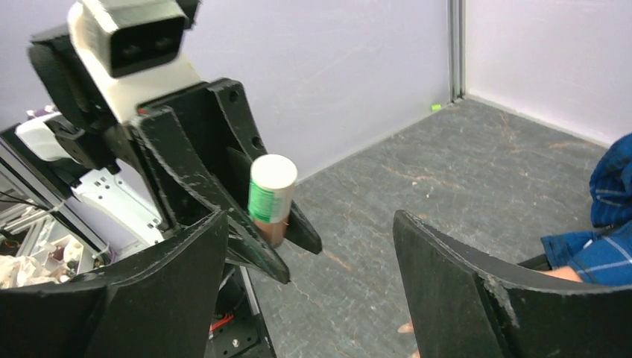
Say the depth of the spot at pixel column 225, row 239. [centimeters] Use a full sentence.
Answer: Looking through the camera, the spot at pixel column 225, row 239 is about 14.1 centimeters away.
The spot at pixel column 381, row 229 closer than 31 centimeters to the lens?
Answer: No
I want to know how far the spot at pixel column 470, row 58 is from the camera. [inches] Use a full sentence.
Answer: The spot at pixel column 470, row 58 lies at roughly 33.2 inches from the camera.
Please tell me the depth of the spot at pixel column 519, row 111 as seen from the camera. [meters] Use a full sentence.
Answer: Along the camera's viewing axis, the spot at pixel column 519, row 111 is 0.760 meters out.
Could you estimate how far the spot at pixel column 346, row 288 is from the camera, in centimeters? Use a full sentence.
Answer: The distance from the camera to the spot at pixel column 346, row 288 is 52.9 centimeters.
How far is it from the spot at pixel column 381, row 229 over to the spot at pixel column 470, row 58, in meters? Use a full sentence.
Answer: The spot at pixel column 381, row 229 and the spot at pixel column 470, row 58 sit about 0.555 meters from each other.
